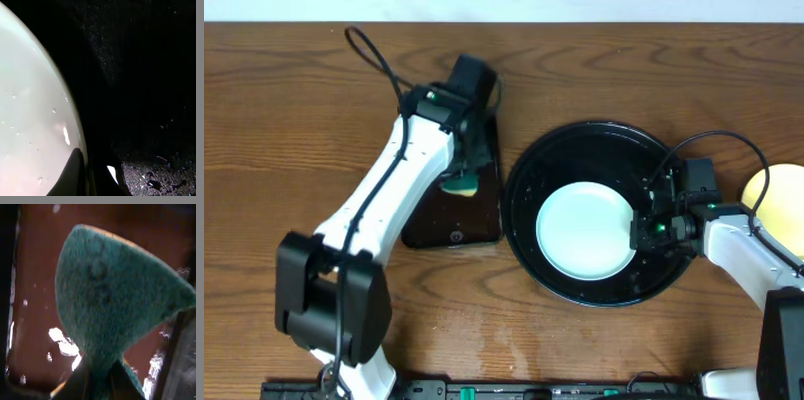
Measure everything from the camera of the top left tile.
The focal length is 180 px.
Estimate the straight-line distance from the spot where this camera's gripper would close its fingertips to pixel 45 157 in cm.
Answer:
2.5

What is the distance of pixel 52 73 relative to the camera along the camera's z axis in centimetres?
9.3

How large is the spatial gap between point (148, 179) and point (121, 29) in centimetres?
8.1

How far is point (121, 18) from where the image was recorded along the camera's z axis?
0.276 feet

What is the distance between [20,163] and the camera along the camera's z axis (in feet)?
0.36

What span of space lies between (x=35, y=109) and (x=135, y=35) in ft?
0.22

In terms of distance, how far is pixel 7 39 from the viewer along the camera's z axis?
0.09m

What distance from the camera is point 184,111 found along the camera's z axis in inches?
3.47

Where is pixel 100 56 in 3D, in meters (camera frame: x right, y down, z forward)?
(0.001, -0.021, 0.090)

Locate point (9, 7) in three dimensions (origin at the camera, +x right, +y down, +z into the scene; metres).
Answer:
(-0.048, -0.049, 0.091)

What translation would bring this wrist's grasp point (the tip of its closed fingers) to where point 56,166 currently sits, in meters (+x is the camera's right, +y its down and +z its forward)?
(-0.016, 0.007, 0.010)

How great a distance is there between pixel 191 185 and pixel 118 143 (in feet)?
0.14

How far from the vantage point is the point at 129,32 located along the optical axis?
3.34 inches

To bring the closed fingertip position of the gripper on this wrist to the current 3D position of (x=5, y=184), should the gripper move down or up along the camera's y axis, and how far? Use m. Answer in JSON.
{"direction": "down", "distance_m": 0.026}

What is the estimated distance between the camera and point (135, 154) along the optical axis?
99 mm

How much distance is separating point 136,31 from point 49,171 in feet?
0.31

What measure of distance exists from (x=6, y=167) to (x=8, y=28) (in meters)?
0.09

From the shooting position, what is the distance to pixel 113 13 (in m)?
0.08

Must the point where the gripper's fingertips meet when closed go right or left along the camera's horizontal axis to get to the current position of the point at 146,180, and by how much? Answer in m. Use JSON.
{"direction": "right", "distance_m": 0.036}

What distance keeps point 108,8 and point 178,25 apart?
3.2cm

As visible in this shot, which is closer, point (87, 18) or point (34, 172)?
point (87, 18)

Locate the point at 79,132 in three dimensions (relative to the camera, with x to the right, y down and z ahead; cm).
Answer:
(-1.0, 1.8, 9.5)

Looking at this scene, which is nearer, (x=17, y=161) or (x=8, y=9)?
(x=8, y=9)

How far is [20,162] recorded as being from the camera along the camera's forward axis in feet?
0.36
